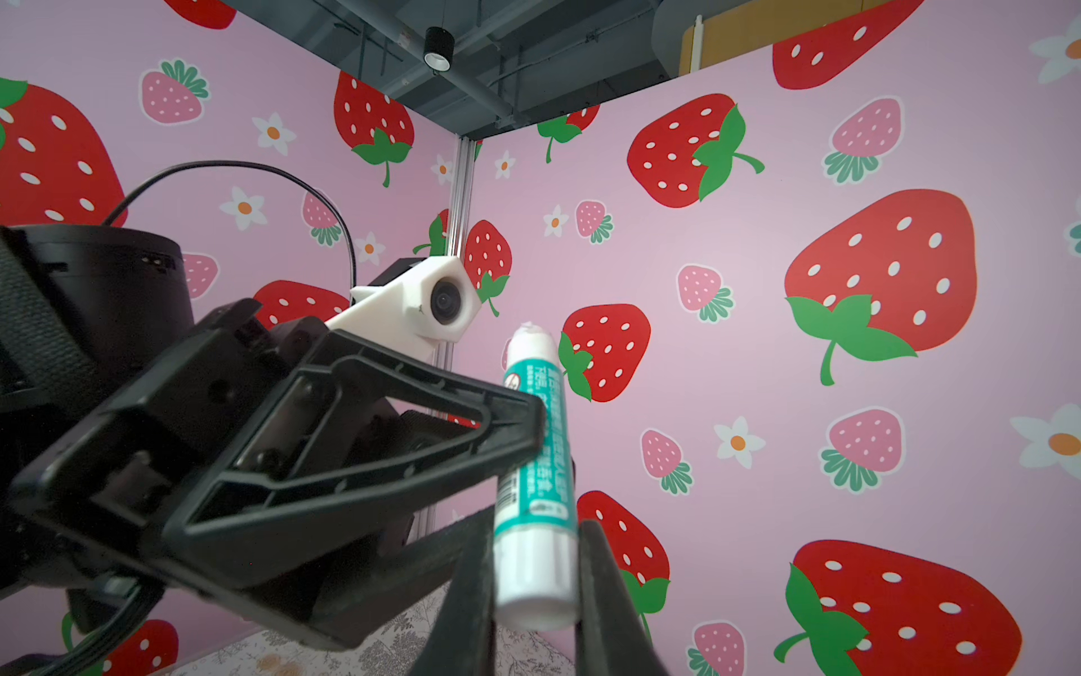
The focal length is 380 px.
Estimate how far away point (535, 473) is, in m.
0.089
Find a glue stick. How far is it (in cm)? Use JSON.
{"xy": [535, 545], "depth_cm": 7.6}
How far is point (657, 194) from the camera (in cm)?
61.8
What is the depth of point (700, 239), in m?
0.565
